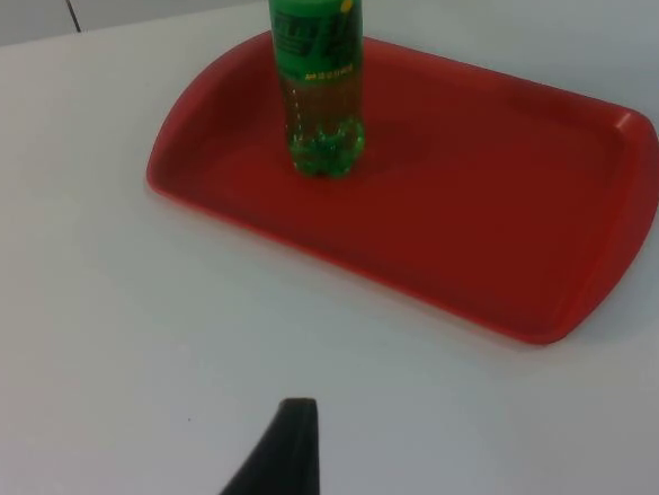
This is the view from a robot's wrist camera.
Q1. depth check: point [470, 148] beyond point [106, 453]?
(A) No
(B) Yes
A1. B

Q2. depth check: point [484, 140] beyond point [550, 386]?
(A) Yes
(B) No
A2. A

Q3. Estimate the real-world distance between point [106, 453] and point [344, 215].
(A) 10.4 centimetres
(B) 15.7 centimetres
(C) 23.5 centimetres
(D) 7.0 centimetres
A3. C

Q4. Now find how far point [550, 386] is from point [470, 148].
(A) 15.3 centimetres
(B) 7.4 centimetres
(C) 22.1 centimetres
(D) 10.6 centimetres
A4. C

